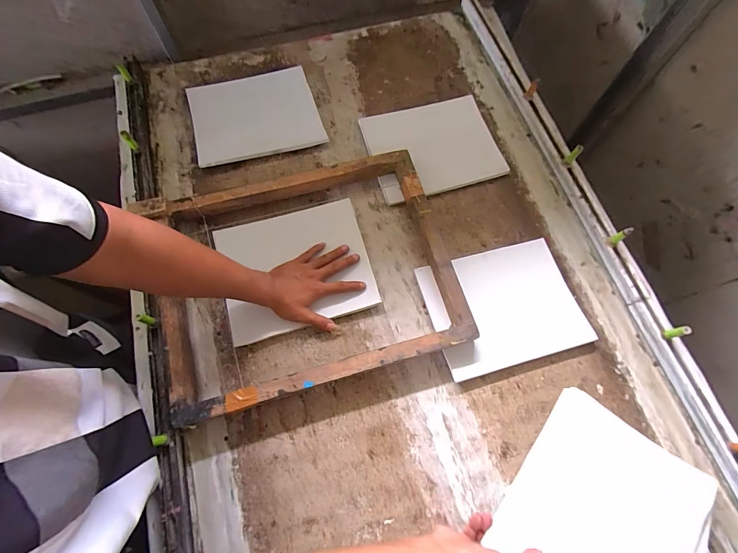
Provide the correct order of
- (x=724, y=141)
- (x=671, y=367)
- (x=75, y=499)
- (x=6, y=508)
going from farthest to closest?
1. (x=724, y=141)
2. (x=671, y=367)
3. (x=75, y=499)
4. (x=6, y=508)

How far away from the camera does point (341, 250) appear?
0.671 meters

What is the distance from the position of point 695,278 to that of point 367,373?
35.12 inches

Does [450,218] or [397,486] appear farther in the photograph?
[450,218]

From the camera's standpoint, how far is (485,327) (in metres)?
0.632

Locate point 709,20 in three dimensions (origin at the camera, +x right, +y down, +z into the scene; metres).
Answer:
(0.703, -0.531, 0.741)

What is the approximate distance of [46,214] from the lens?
30.3 cm

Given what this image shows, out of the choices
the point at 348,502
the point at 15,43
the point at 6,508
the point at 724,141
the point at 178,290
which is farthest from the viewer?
the point at 15,43

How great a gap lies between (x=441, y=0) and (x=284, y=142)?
80.3 cm

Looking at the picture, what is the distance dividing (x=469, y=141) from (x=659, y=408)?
0.595 meters

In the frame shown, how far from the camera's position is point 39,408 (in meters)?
0.306

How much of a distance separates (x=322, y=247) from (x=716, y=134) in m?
0.907

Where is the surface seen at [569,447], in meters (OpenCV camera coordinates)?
(0.300, 0.256, 0.536)

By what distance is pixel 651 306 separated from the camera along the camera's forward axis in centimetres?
63.2

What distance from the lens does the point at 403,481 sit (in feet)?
1.839

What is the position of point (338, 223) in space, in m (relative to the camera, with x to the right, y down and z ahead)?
(-0.061, -0.106, 0.712)

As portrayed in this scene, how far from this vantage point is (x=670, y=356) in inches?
23.92

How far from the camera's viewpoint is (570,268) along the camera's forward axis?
0.695 m

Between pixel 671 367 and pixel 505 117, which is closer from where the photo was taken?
pixel 671 367

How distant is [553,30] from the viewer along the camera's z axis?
3.569ft

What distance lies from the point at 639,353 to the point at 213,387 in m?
0.741

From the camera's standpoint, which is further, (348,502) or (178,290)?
(348,502)

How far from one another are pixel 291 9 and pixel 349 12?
0.171 metres
